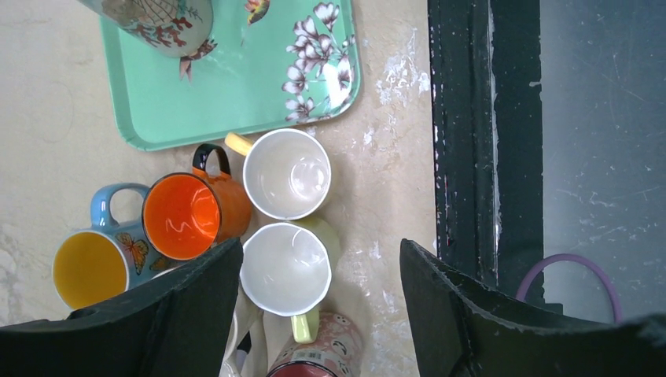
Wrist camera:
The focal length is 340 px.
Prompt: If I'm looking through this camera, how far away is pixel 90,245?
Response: 33.3 centimetres

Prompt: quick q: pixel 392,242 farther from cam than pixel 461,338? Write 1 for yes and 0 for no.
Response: 1

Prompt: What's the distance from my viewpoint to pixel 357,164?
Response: 39.1 centimetres

